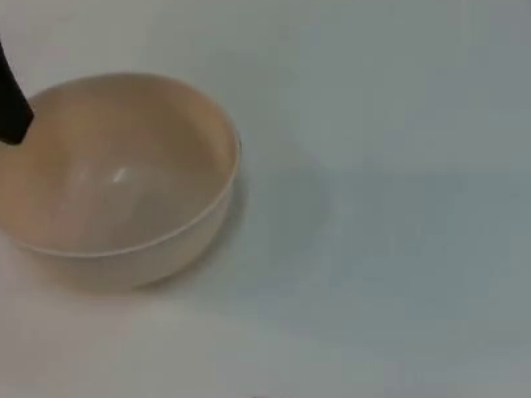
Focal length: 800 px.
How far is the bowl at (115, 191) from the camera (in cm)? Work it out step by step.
Physical span ≈ 13.9 cm
Edge pixels: (30, 102), (206, 249)
Span in the image = √((206 - 30)² + (249 - 102)²) = 229 px
Distance from the camera = focal length × physical span / span in the image = 800 × 13.9 / 229 = 48.6 cm
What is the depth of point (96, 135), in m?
0.508
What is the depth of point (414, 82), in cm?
59.7
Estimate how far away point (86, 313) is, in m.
0.464
